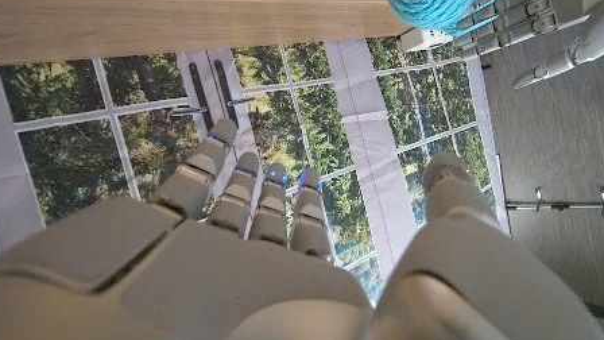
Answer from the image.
direct distance the spot at x=201, y=51–the spot at x=64, y=158 (centimetres) = 27.0
farthest of the spot at x=64, y=158 and the spot at x=560, y=172 = spot at x=560, y=172
the spot at x=20, y=158 or the spot at x=545, y=118 in front = spot at x=20, y=158
camera proximity the spot at x=201, y=51 vs the spot at x=37, y=68 = spot at x=37, y=68
camera range to the spot at x=46, y=173 (centimetres) = 43.8
the spot at x=20, y=158 ↔ the spot at x=46, y=173 distance (centimetres) = 3.4
true distance the spot at x=545, y=118 to the spot at x=560, y=172 (centimetres) = 29.7
